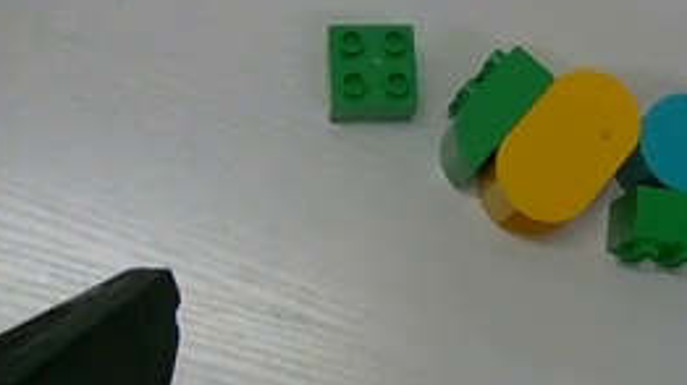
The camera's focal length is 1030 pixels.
**Across the image, toward the green brick @ x=656, y=223, which way does the green lego @ x=371, y=58 need to go? Left or right?**
Right

**Judging by the image, which way, down or up, should the green lego @ x=371, y=58 go to reach the green brick @ x=656, y=223?**
Down

**Does the green lego @ x=371, y=58 span less than 2 inches in width? Answer yes or no.**
Yes

